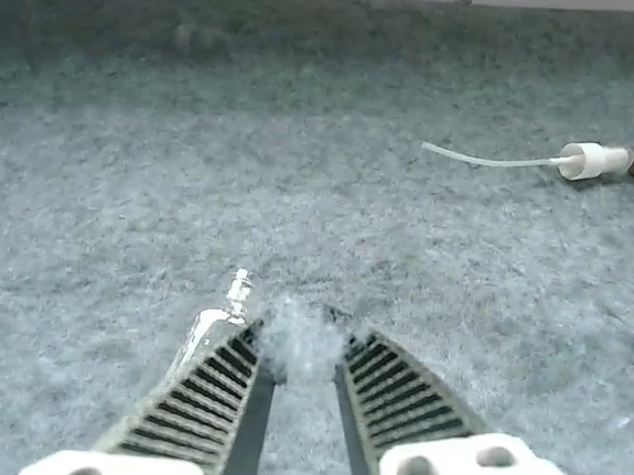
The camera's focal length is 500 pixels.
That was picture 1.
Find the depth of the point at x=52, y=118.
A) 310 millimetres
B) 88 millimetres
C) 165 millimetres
A
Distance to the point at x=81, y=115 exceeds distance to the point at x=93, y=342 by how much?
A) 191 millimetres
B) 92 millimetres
B
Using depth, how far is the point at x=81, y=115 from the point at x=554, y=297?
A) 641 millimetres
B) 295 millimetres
B
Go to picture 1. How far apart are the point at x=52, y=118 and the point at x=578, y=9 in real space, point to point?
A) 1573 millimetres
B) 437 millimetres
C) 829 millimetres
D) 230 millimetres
B
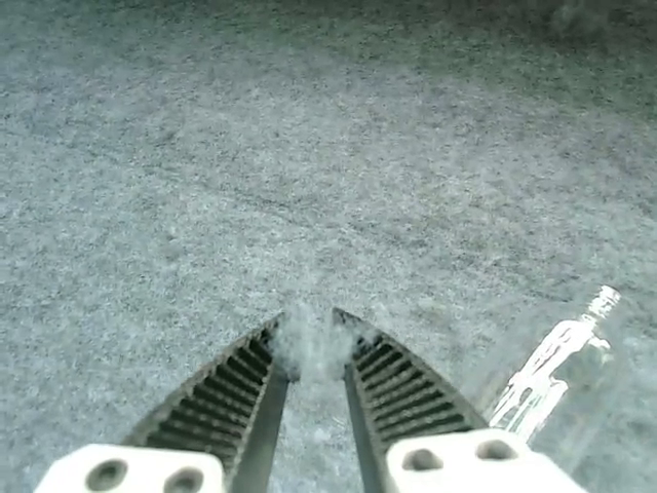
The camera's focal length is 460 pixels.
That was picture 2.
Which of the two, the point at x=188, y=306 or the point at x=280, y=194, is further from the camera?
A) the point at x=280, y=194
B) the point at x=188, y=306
A
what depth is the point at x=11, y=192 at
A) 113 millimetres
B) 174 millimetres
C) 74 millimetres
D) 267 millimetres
D
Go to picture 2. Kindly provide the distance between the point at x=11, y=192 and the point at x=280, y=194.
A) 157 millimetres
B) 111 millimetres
A
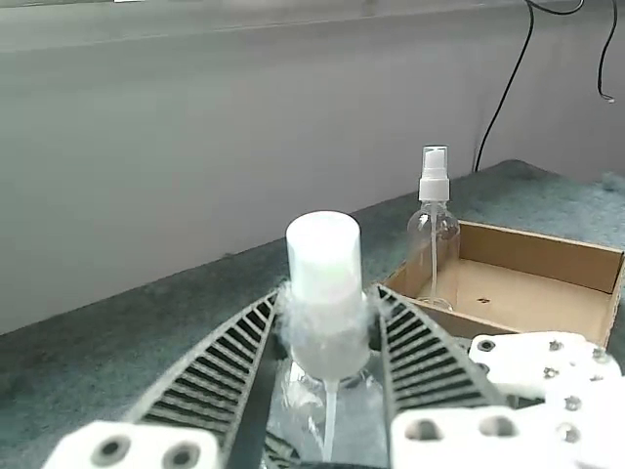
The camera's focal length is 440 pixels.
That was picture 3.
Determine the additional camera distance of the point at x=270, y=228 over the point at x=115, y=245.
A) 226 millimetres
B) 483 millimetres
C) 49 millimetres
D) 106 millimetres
D
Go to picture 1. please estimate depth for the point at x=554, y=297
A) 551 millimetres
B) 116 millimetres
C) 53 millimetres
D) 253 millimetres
D
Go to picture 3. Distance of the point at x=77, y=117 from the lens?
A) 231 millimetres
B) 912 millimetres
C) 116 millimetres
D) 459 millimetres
D
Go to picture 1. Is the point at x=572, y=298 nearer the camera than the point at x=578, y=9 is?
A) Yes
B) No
A
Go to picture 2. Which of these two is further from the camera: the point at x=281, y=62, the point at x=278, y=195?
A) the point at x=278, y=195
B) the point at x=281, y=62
B
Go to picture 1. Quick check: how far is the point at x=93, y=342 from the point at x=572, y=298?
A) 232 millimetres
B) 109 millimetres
A
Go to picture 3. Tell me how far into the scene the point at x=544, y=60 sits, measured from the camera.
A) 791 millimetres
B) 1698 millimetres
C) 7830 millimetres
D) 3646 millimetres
A
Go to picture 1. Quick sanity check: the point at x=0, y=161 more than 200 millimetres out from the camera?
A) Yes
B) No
A
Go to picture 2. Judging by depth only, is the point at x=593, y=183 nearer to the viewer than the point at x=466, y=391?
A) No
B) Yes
A
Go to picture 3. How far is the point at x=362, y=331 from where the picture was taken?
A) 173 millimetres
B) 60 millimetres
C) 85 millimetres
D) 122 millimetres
D
